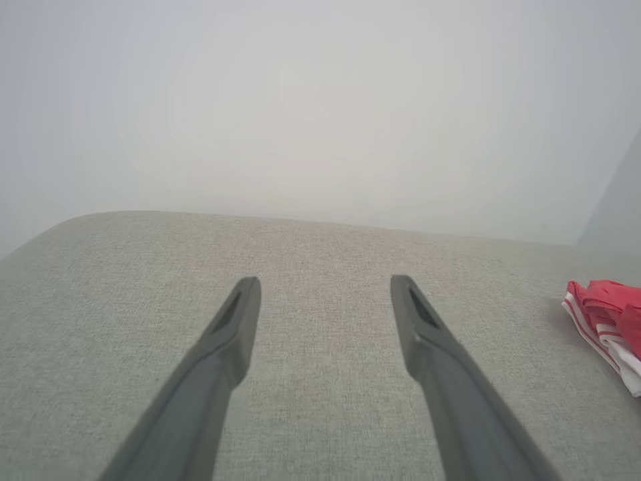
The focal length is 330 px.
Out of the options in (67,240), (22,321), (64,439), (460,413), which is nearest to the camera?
(460,413)

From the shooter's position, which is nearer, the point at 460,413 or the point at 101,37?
the point at 460,413

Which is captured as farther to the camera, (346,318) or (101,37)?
(101,37)

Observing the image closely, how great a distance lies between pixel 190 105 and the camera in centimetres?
56.3

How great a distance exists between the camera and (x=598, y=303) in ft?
0.854

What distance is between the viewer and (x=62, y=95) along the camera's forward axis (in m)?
0.547

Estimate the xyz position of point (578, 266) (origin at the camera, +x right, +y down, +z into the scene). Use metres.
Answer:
(0.348, 0.036, 0.421)

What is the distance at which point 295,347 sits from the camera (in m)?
0.258

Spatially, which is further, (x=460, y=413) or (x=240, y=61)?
(x=240, y=61)

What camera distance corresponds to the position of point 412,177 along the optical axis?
2.114 ft

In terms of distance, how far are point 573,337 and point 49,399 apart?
419 mm

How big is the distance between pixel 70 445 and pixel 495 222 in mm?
760

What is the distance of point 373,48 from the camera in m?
0.525

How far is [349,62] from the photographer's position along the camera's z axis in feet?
1.754

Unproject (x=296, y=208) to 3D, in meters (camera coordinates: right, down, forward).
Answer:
(-0.048, -0.067, 0.668)

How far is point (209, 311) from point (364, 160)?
441 mm

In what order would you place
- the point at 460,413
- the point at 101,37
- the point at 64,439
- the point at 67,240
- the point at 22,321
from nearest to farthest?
1. the point at 460,413
2. the point at 64,439
3. the point at 22,321
4. the point at 67,240
5. the point at 101,37

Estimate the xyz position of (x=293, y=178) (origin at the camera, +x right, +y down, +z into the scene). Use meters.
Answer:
(-0.052, -0.123, 0.636)

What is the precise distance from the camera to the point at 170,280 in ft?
1.056

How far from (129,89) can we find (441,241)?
1.854 feet

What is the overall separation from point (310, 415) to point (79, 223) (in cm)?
41.2

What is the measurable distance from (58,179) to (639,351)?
0.875 meters

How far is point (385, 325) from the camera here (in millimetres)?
284
